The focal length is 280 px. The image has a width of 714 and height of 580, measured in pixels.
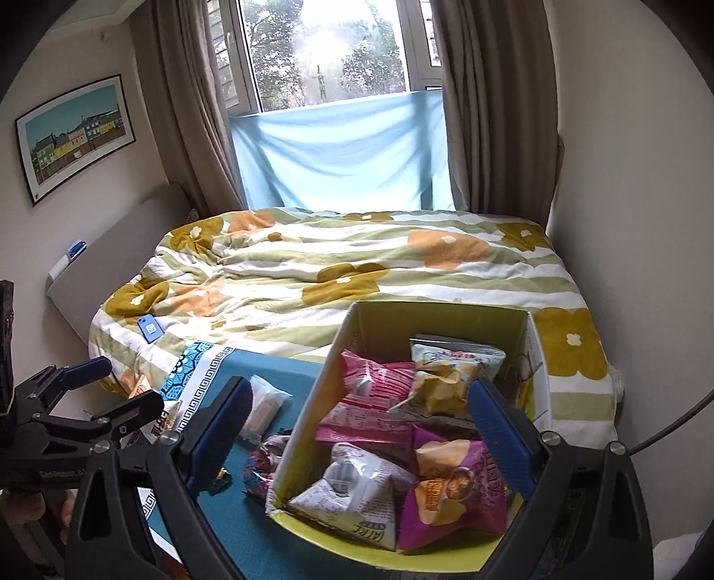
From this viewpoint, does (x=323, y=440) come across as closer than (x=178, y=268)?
Yes

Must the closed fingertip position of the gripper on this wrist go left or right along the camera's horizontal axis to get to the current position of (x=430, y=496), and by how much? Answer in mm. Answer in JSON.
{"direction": "right", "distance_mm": 63}

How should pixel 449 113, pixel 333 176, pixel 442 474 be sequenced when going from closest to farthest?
1. pixel 442 474
2. pixel 449 113
3. pixel 333 176

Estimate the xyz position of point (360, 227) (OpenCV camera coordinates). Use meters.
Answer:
(0.014, -0.326, 1.137)

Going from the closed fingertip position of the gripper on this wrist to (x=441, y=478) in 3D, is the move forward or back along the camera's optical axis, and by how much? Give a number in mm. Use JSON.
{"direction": "forward", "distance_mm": 71}

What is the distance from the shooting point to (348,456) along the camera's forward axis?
0.811 ft

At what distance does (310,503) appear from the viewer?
0.202 metres

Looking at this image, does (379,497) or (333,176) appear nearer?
(379,497)

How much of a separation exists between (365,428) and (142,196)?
5.731 ft

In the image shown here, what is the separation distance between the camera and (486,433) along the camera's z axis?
8.8cm

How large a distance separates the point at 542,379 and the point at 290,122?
1577 mm

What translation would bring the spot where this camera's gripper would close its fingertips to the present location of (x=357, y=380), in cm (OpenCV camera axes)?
(-0.1, 5.0, 17.3)

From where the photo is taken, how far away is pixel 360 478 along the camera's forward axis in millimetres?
218

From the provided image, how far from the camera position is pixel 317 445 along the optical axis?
0.268 metres

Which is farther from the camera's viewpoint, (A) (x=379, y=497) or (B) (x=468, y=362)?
(B) (x=468, y=362)

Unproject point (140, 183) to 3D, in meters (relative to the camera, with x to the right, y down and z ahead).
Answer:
(-1.295, -0.723, 1.123)

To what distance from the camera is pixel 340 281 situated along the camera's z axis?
90.6 centimetres

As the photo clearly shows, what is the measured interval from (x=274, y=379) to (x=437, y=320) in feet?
0.967

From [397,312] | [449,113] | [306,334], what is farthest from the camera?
[449,113]

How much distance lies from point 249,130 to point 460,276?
4.625ft

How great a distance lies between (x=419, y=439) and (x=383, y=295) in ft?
2.012

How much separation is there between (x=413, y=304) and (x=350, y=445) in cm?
20.3

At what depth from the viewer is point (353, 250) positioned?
1017mm

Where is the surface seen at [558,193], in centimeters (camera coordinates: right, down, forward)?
(98.2, -54.3, 98.8)

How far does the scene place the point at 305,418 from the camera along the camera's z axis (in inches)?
10.25

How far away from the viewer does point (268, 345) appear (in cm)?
75.4

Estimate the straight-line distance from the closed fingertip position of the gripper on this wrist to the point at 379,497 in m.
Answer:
0.162
